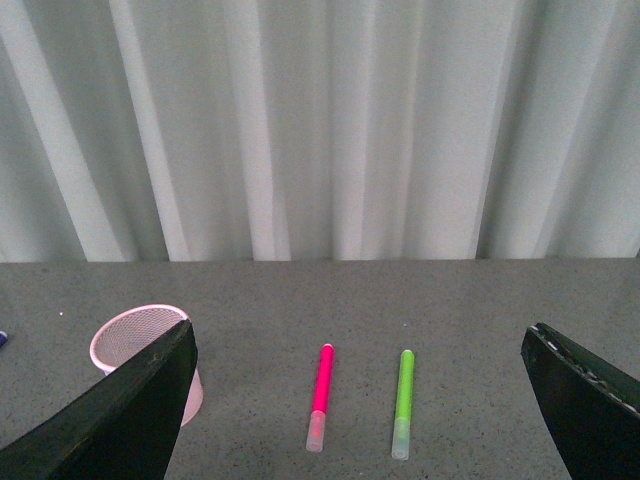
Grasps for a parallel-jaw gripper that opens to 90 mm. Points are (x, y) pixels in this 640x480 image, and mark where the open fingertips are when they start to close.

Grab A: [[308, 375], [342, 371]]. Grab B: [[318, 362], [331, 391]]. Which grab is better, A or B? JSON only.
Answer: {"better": "A", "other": "too_narrow"}

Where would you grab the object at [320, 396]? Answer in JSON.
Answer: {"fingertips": [[306, 386], [339, 388]]}

